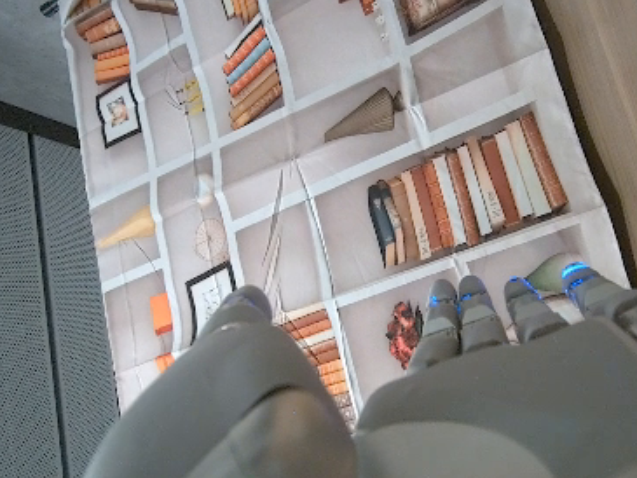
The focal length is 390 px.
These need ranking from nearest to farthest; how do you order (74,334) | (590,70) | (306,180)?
(590,70) < (306,180) < (74,334)

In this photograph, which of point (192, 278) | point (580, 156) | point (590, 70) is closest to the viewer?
point (590, 70)

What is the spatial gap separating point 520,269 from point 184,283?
1.817 ft

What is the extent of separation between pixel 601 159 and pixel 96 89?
92.3 centimetres

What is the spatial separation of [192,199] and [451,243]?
46.0cm

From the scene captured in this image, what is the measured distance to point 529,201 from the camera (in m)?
0.465

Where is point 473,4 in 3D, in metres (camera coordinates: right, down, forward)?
(0.229, -0.316, 0.545)

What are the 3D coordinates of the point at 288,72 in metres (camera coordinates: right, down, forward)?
(-0.045, -0.261, 0.688)

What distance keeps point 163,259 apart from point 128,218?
114 millimetres

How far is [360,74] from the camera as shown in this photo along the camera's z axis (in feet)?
2.063

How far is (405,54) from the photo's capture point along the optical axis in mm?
594

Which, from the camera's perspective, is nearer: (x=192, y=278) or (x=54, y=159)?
(x=192, y=278)

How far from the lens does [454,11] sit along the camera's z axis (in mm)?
561

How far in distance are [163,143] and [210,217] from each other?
0.181 m

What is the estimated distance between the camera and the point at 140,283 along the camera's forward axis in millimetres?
766

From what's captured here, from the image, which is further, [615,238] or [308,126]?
[308,126]

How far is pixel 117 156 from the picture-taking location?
0.833 meters

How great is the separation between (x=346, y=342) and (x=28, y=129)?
4.931 feet

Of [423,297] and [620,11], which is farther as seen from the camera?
[423,297]

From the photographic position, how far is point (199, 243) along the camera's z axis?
716 millimetres

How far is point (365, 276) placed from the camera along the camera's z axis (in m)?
0.567

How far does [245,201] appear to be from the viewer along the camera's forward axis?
68.1cm

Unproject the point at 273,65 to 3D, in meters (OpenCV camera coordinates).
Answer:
(-0.073, -0.277, 0.704)
